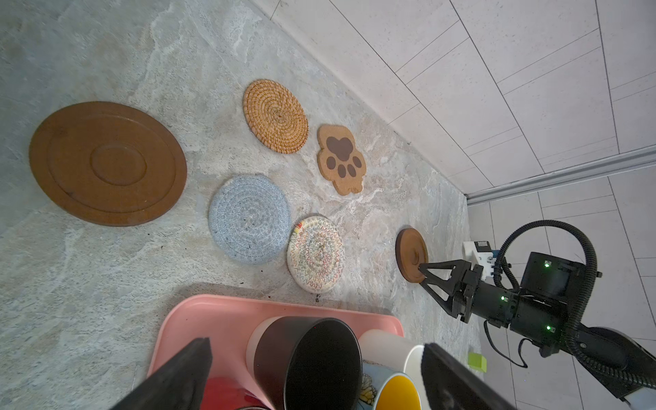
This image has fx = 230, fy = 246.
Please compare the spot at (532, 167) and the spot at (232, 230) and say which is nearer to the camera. the spot at (232, 230)
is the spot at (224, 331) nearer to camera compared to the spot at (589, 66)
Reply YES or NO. YES
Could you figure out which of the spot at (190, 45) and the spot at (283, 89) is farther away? the spot at (283, 89)
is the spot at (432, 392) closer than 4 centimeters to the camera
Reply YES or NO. NO
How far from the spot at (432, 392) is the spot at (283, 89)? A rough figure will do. roughly 38 centimeters
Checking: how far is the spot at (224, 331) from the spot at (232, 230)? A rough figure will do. roughly 10 centimeters
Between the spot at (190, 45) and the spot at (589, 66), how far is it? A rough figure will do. roughly 65 centimeters
